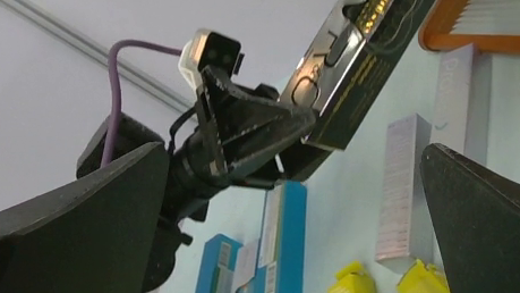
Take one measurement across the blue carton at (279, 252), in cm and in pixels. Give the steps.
Real size ≈ 5.7 cm
Edge pixels: (260, 251), (303, 255)
Size in the image = √((303 - 260)² + (255 - 251)²) = 43 px
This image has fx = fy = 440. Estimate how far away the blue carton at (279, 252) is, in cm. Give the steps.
Depth = focal length × real size / size in the image = 440 × 5.7 / 43 = 58.3 cm
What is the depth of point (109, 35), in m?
0.956
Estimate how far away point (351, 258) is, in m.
0.514
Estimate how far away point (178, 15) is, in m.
0.868
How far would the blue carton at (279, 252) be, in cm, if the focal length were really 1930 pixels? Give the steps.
Depth = focal length × real size / size in the image = 1930 × 5.7 / 43 = 255.8 cm
